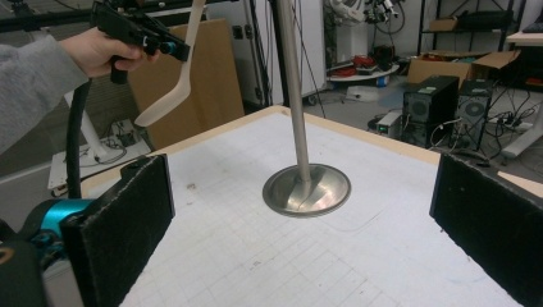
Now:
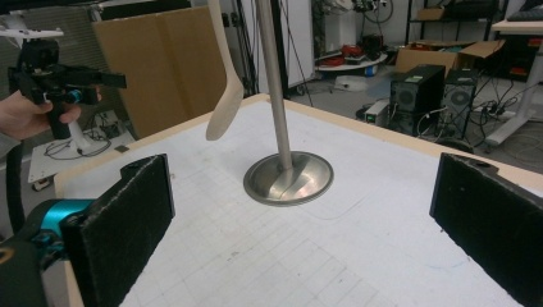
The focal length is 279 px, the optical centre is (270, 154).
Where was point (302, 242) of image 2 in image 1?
[322, 253]
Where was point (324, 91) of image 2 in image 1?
[336, 101]
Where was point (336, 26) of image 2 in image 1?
[347, 37]
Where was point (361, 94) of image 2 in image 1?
[373, 104]
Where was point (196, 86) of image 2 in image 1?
[210, 96]
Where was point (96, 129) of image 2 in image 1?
[113, 138]
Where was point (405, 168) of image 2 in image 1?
[422, 181]
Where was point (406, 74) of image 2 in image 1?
[419, 85]
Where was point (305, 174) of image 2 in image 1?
[322, 186]
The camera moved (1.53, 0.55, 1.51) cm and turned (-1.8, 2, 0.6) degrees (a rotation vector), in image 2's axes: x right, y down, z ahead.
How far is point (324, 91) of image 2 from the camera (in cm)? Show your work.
Same point in image 1: (336, 101)
Lens distortion: small
Corrected for the turn = (336, 101) rotated by (1.8, -2, -0.6) degrees = (326, 92)
Disparity in x = 326 - 324 = 2 px, too small to triangulate
Depth ≈ 278.4 cm
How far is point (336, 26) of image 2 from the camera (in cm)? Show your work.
Same point in image 1: (347, 37)
Lens distortion: small
Corrected for the turn = (347, 37) rotated by (1.8, -2, -0.6) degrees = (336, 27)
Disparity in y = 27 - 26 = 1 px, too small to triangulate
Depth ≈ 303.1 cm
